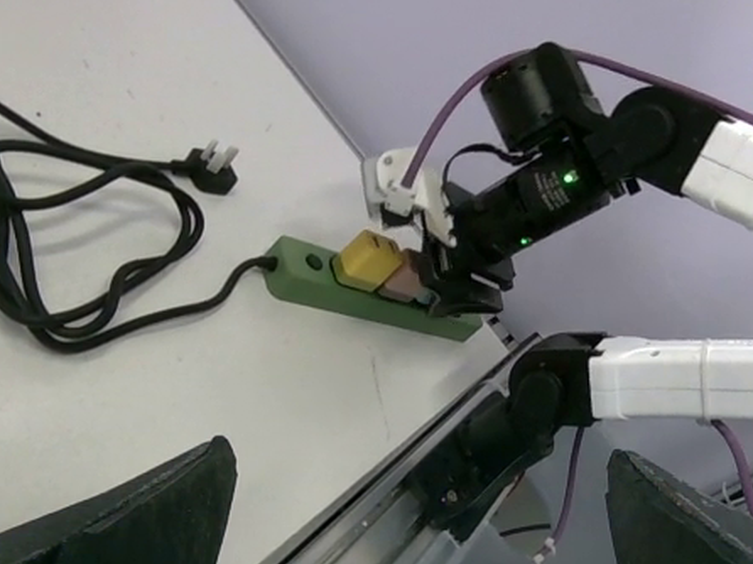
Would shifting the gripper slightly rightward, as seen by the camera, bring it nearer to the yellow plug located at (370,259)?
no
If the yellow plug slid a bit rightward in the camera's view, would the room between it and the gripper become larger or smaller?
smaller
